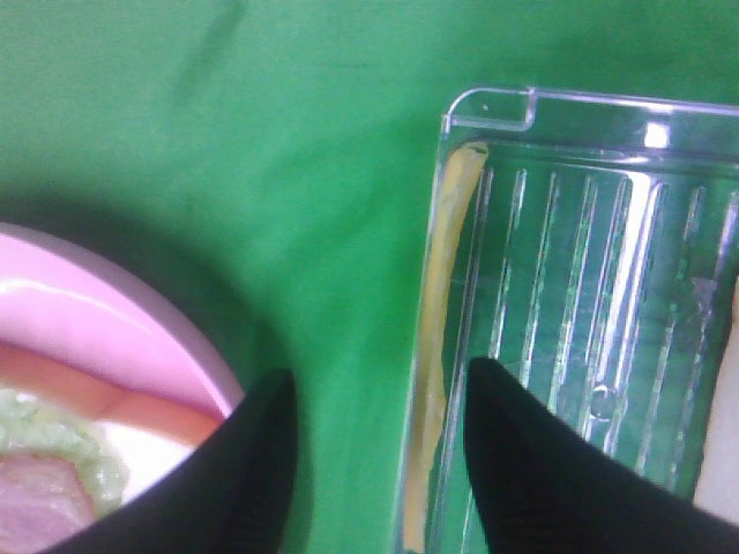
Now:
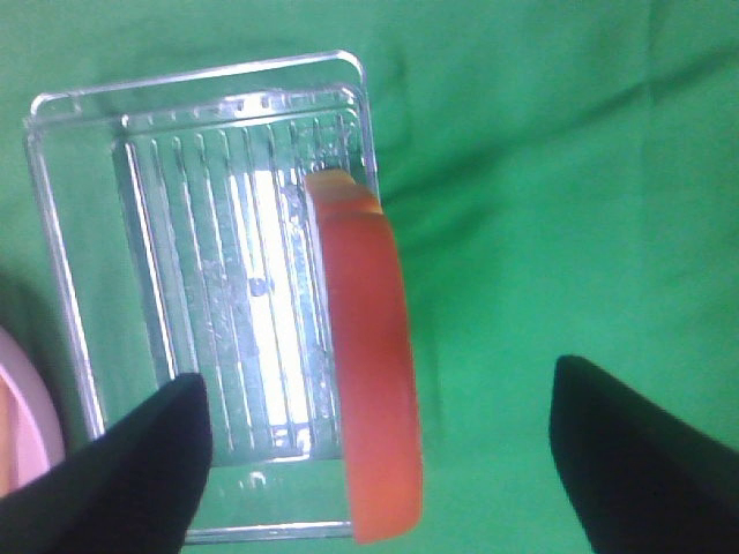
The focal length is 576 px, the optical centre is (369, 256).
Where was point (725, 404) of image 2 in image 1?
out of view
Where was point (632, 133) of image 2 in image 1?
out of view
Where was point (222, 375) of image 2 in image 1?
hidden
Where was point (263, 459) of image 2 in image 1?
out of view
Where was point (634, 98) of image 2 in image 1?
out of view
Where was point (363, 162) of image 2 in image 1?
out of view
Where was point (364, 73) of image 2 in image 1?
out of view
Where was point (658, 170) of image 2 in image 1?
out of view
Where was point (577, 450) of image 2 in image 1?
on the gripper
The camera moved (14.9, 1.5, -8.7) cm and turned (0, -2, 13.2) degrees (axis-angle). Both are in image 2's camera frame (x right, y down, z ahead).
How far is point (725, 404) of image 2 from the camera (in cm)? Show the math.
Same point in image 1: out of view, so can't triangulate
Estimated depth ≈ 27.5 cm
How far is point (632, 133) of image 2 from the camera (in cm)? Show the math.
Same point in image 1: out of view, so can't triangulate
Estimated depth ≈ 25.5 cm
